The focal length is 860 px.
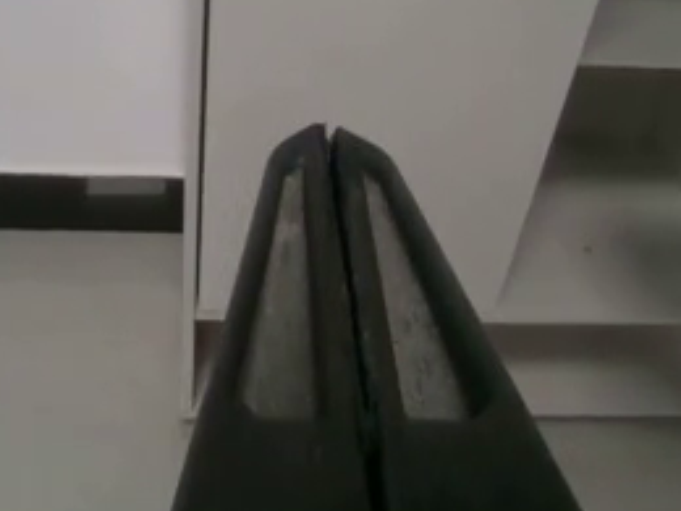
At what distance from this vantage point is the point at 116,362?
588 millimetres

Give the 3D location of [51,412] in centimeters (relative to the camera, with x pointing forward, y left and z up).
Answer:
(55.4, 19.3, -10.4)

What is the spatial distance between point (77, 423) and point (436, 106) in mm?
314

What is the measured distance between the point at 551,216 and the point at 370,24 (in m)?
0.265

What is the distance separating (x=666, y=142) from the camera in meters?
0.646

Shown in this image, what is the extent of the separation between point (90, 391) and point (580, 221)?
359 mm

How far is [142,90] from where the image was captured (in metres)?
0.602

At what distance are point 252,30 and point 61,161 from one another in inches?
11.67

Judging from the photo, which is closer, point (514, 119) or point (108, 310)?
point (514, 119)

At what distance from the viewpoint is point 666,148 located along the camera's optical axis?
25.48 inches

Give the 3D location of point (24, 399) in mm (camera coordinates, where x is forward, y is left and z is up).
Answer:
(556, 212, -96)

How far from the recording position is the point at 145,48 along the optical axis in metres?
0.582

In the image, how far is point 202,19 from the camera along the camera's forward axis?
14.84 inches

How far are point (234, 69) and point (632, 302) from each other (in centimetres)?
31.4

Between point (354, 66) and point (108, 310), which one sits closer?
point (354, 66)

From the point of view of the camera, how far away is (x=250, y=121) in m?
0.417

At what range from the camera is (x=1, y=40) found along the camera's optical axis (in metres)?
0.558

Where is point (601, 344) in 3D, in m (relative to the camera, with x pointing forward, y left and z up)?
(0.667, -0.195, -0.066)

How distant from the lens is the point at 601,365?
25.95 inches

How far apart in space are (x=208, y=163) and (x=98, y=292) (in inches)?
9.24
